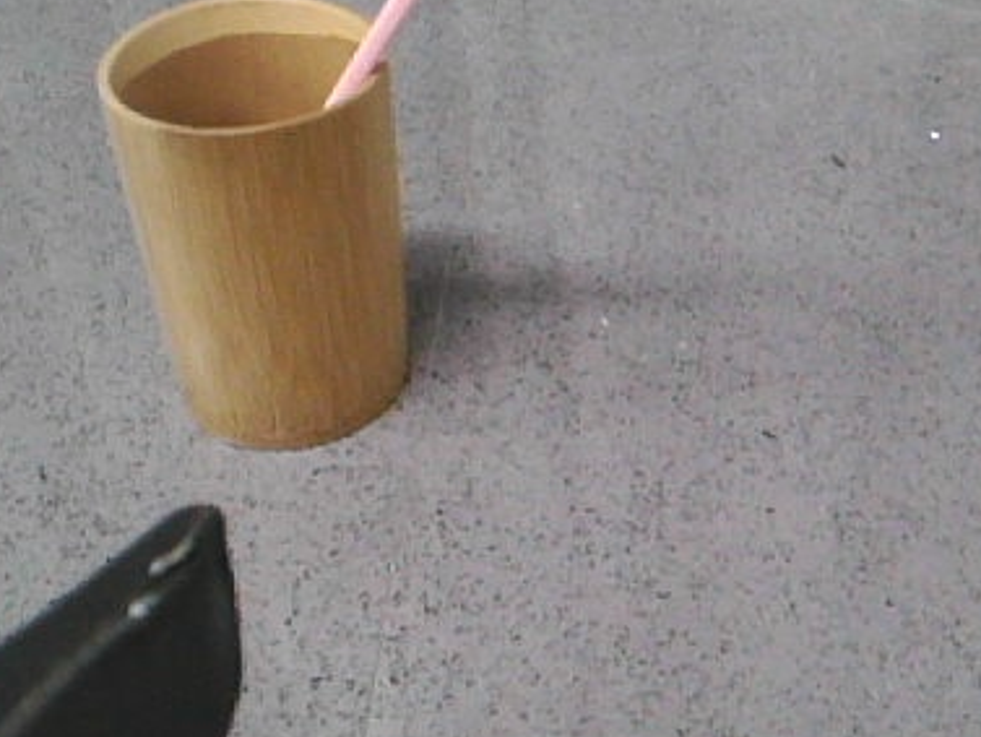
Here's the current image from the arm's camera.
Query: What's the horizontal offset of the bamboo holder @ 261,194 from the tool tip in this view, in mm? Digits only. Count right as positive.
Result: -106
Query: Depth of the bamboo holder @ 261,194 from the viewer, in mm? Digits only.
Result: 359
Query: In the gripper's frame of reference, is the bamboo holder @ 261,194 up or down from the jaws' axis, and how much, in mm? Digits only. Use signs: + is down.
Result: 43
